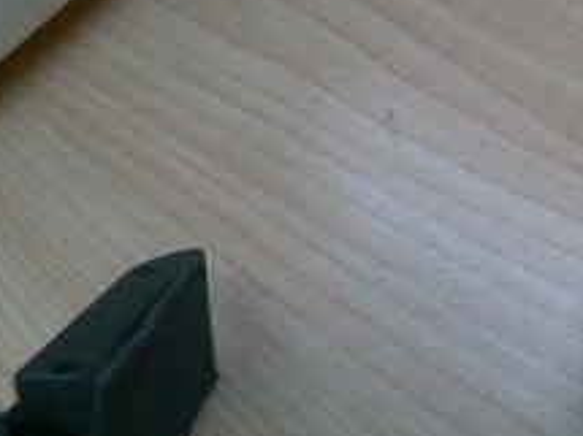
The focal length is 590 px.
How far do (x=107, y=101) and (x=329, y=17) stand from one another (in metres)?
0.06

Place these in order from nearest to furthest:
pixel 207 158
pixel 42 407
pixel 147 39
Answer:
pixel 42 407
pixel 207 158
pixel 147 39

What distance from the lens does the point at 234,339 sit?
112 millimetres

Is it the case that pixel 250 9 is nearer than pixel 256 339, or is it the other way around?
pixel 256 339

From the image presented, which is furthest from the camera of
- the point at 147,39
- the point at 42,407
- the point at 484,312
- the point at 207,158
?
the point at 147,39

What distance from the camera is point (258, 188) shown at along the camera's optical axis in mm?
128

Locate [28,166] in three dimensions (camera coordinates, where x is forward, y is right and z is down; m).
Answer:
(0.139, -0.056, -0.011)

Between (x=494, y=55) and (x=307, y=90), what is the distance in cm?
4.7

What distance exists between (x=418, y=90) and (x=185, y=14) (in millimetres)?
65

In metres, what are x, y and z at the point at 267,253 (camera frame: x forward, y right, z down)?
(0.120, -0.004, 0.007)

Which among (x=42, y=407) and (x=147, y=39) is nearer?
(x=42, y=407)

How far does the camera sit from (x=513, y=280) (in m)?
0.11

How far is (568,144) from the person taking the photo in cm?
12.4

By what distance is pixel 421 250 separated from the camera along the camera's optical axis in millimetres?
116

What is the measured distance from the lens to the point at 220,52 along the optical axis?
0.15 m

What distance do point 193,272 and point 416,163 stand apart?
6.0 cm

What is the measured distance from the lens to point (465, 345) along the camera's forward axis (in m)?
0.10

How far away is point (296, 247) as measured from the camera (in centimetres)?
12.0

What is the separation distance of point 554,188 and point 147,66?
0.10 meters

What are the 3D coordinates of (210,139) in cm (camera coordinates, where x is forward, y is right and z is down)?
(13.7, -1.7, -1.7)

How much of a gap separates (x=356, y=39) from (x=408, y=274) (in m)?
0.07

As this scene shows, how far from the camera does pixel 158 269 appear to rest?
8.6 cm

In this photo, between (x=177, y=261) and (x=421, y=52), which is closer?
(x=177, y=261)
